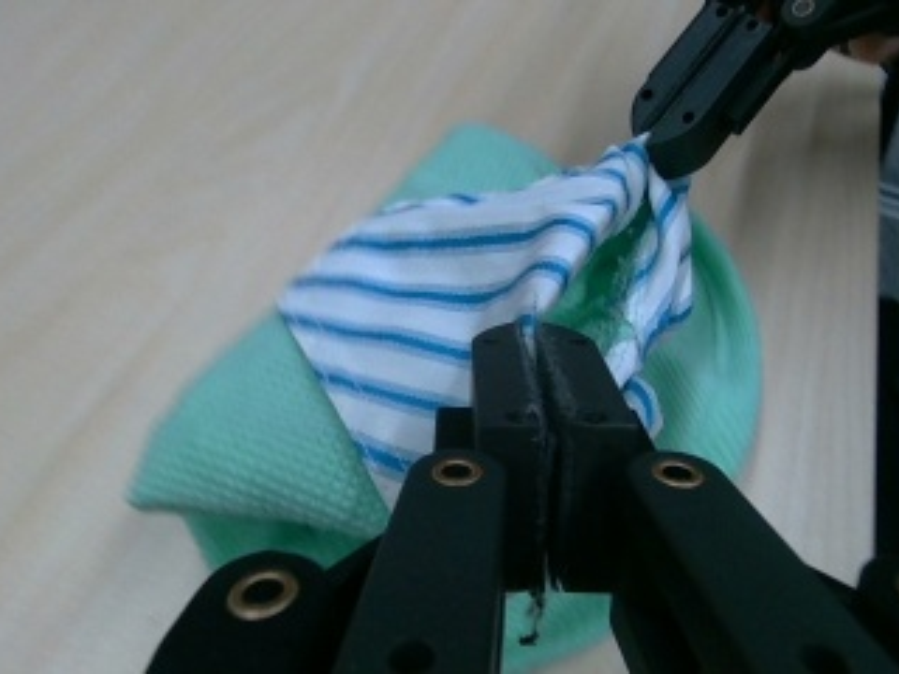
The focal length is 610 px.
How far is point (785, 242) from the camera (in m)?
0.235
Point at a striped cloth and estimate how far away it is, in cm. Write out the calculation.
Pixel: (459, 262)
Opposite edges: (317, 375), (688, 272)
Span in pixels = sqrt((688 - 317)^2 + (375 - 272)^2) = 385 px
Actual span ≈ 9.7 cm
Distance = focal length * actual span / span in pixels = 610 * 9.7 / 385 = 15.4 cm
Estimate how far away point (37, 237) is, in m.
0.214
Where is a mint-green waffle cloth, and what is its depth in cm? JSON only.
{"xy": [254, 470], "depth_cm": 13.3}
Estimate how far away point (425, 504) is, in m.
0.067
